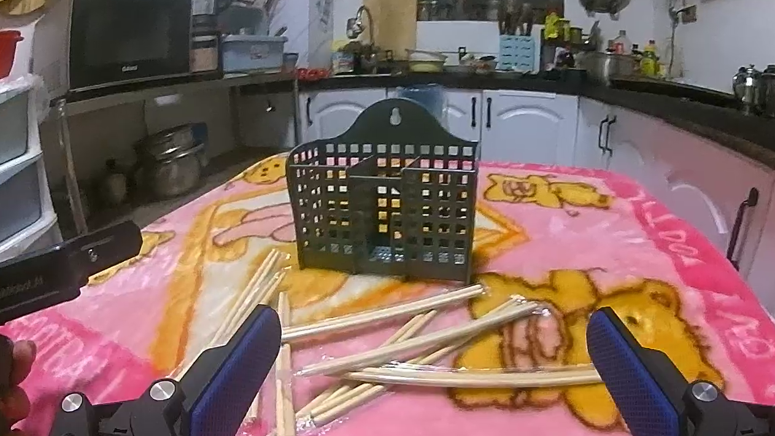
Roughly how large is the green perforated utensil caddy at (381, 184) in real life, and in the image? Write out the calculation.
Real size ≈ 17.6 cm
Endpoints: (375, 274), (387, 99)
Apparent size = √((387 - 375)² + (274 - 99)²) = 175 px
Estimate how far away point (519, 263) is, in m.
0.379
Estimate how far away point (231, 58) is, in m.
1.203
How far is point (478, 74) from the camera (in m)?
1.628
